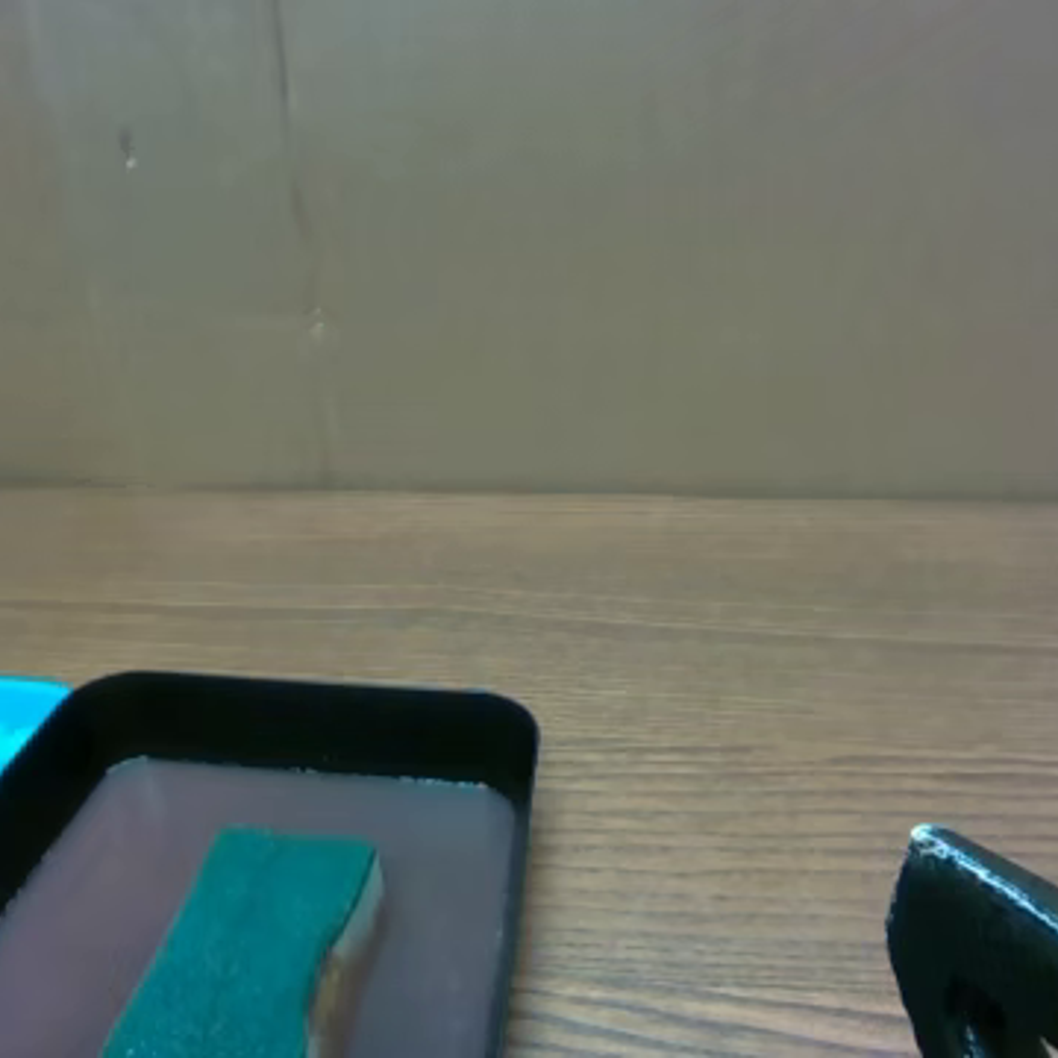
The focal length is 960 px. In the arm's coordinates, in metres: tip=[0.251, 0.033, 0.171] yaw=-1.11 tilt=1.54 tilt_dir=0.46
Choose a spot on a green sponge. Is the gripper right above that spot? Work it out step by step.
Green sponge: at (245, 985)
Where the gripper would land: below the image
Error right in the image ~ -0.058 m
Error up in the image ~ 0.106 m
Image right, in the arm's axes = (cos(yaw), sin(yaw)) = (cos(-1.11), sin(-1.11)) = (0.445, -0.896)
Image up, in the arm's axes = (-sin(yaw), cos(yaw)) = (0.896, 0.445)
Move = error right * image right + error up * image up = -0.058 * (0.445, -0.896) + 0.106 * (0.896, 0.445) = (0.069, 0.099) m
Target = tip + move = (0.251, 0.033) + (0.069, 0.099) = (0.320, 0.132) m
Distance to move = sqrt(0.069**2 + 0.099**2) = 0.121 m
Lined up (within 0.02 m)? 0.121 >= 0.02, so no
